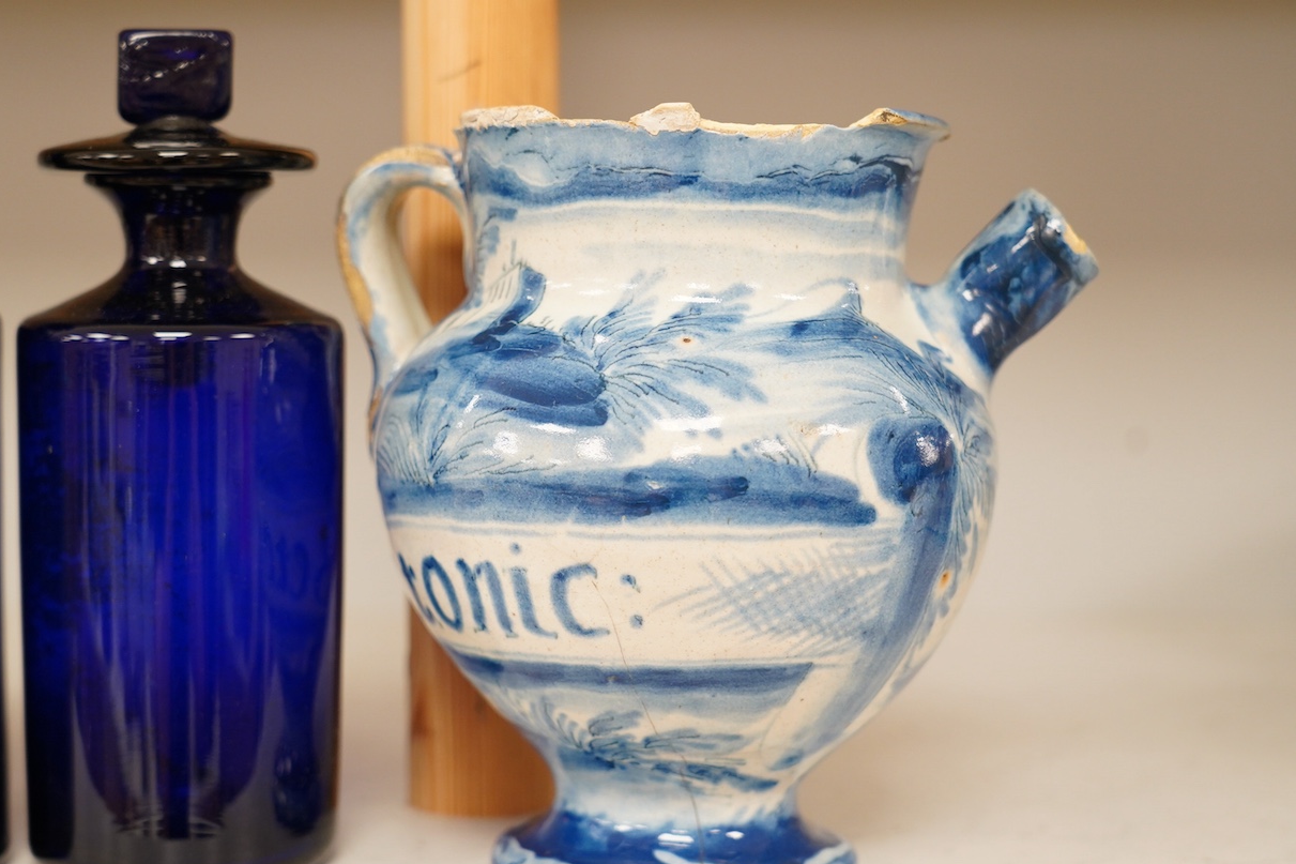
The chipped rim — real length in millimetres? 107
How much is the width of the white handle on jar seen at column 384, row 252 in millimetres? 32
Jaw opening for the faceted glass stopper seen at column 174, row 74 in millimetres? 26
